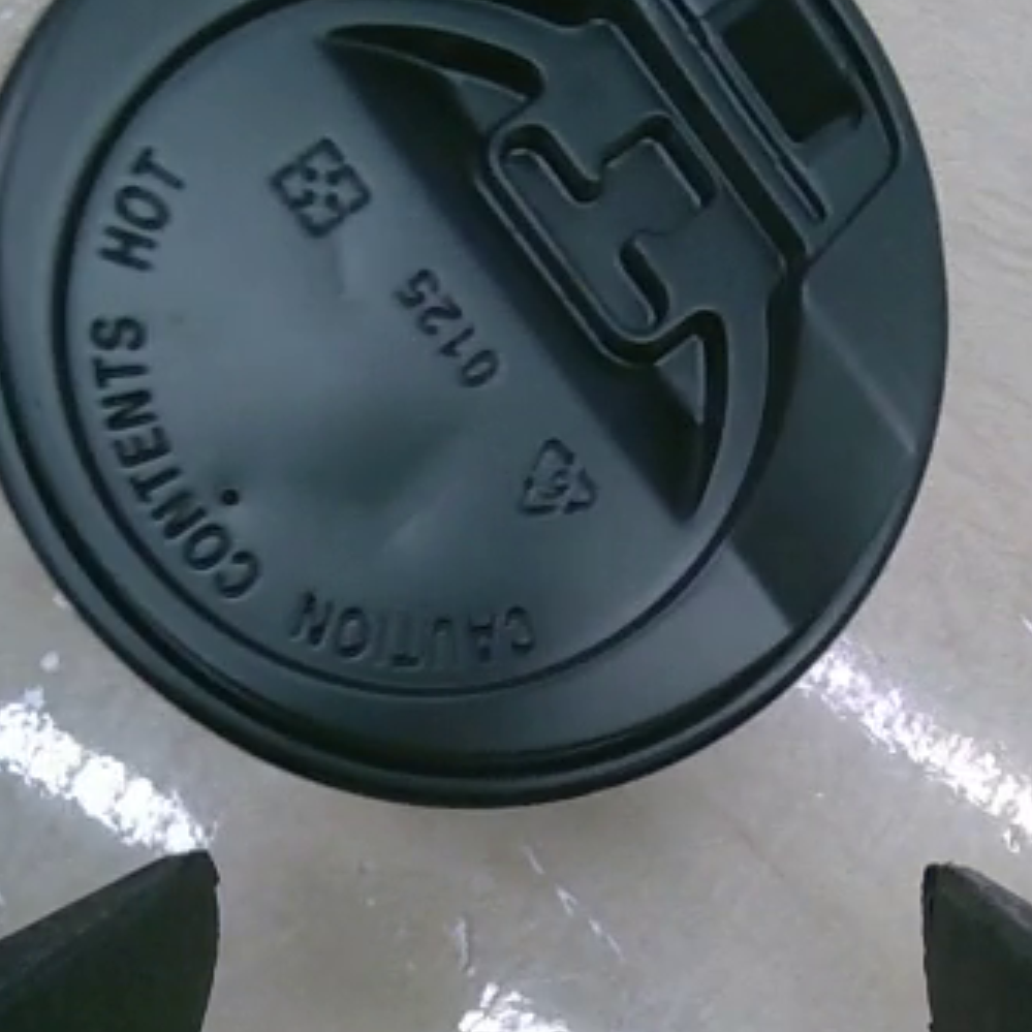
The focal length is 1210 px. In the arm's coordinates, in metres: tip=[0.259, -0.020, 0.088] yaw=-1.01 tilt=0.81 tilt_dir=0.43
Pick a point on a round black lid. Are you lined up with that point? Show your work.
Round black lid: pixel (457, 317)
Going straight down, the gripper lands at: (524, 814)
Offset right in the picture ≈ -0.014 m
Offset up in the picture ≈ 0.059 m
Picture right, in the arm's axes = (cos(yaw), sin(yaw)) = (cos(-1.01), sin(-1.01)) = (0.532, -0.847)
Picture up, in the arm's axes = (-sin(yaw), cos(yaw)) = (0.847, 0.532)
Move = offset right * picture right + offset up * picture up = -0.014 * (0.532, -0.847) + 0.059 * (0.847, 0.532) = (0.043, 0.043) m
New position = tip + move = (0.259, -0.020) + (0.043, 0.043) = (0.302, 0.023) m
Distance to move = sqrt(0.043^2 + 0.043^2) = 0.061 m
Lined up (within 0.02 m)? 0.061 >= 0.02, so no
